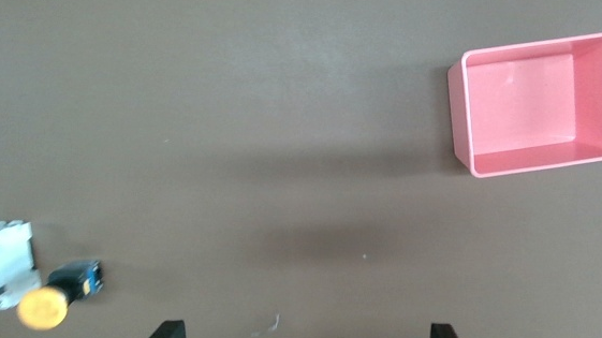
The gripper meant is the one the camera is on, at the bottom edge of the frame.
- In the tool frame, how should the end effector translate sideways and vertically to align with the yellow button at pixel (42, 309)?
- Left: 253 millimetres, then down: 76 millimetres
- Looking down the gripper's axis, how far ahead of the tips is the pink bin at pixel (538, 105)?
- 271 millimetres
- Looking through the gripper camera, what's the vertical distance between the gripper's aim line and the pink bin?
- Up: 108 millimetres
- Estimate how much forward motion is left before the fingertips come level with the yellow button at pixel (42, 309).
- 198 millimetres
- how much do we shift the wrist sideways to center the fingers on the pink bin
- Right: 216 millimetres
